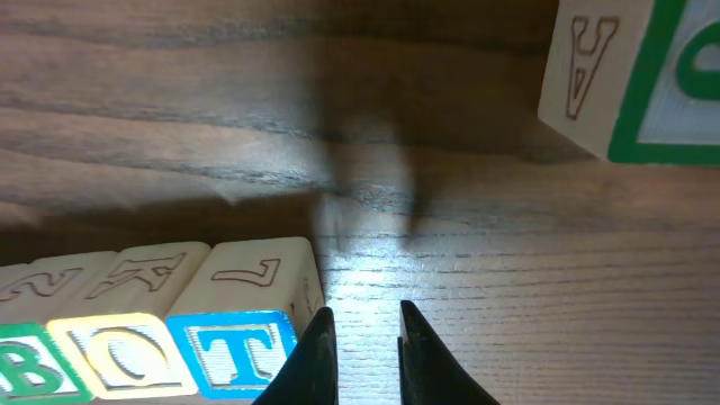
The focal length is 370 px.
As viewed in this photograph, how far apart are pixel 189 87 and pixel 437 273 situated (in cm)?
8.6

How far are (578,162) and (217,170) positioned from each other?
0.314ft

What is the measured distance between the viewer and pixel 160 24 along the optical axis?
84 mm

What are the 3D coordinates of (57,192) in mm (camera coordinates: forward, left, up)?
(106, 87, 2)

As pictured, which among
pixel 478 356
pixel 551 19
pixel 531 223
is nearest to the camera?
pixel 551 19

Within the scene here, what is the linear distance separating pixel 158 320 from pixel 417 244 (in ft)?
0.229

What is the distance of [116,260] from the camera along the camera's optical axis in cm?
10.6

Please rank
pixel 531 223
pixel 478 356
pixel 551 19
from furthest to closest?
1. pixel 478 356
2. pixel 531 223
3. pixel 551 19

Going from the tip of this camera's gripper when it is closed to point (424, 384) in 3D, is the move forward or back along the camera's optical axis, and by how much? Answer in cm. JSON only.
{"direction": "back", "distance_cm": 3.6}

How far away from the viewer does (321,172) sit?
0.324 feet

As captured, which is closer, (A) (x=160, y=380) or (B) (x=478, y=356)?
(A) (x=160, y=380)

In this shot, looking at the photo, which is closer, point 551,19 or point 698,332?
point 551,19

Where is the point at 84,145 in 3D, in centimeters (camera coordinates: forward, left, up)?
(9.8, 7.4, 1.5)

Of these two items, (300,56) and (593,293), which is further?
(593,293)

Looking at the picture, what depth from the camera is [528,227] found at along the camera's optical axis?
0.103m

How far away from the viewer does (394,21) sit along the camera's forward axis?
81 millimetres

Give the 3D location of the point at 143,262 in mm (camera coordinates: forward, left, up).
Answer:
(103, 60, -18)

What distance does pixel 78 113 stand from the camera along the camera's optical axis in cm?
9.4

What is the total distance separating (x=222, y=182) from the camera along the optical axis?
102 mm

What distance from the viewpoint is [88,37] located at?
86mm

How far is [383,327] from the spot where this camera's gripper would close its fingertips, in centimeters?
3.1

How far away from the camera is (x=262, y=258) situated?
10.0 centimetres

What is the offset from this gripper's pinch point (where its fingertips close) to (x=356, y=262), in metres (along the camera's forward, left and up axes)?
(0.017, 0.000, 0.016)

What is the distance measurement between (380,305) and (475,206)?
1.76 inches

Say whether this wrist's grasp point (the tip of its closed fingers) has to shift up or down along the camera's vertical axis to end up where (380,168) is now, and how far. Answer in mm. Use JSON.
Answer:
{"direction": "up", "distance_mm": 43}

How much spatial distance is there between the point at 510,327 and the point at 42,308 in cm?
13.4

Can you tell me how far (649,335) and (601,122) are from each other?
0.320 feet
